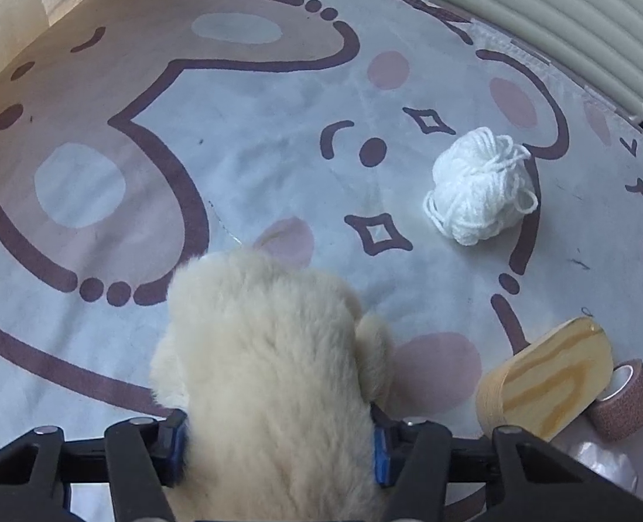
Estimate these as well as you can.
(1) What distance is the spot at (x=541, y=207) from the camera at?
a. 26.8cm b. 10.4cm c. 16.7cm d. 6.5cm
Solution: a
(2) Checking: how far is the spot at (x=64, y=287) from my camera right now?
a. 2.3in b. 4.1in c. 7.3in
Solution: c
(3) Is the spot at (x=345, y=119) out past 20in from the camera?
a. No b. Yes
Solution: a
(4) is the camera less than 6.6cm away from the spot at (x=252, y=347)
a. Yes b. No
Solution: b
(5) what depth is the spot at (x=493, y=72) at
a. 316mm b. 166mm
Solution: a
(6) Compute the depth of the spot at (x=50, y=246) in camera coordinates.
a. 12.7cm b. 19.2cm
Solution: b
